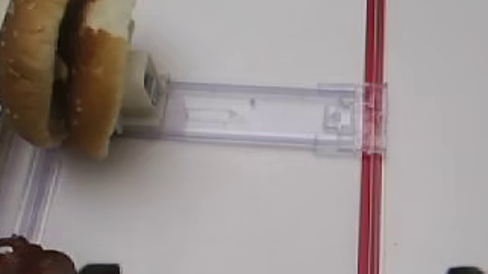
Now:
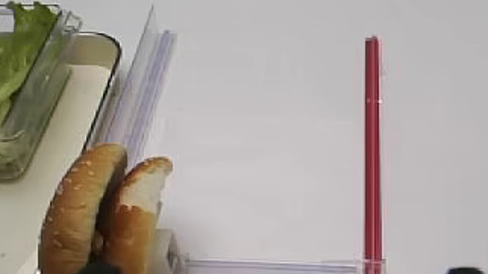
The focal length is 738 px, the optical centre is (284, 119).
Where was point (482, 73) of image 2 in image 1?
out of view
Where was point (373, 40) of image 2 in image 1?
out of view
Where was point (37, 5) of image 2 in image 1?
out of view
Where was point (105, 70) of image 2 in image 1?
out of view
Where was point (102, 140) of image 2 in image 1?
out of view
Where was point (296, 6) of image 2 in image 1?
out of view
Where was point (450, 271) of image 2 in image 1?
on the gripper
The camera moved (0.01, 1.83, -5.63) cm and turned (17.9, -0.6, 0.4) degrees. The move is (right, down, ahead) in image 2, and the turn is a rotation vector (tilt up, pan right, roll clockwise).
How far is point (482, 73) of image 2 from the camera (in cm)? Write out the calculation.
Same point in image 1: out of view, so can't triangulate
Depth ≈ 54.1 cm
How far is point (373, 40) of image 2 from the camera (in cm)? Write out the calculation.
Same point in image 1: out of view, so can't triangulate
Depth ≈ 57.3 cm
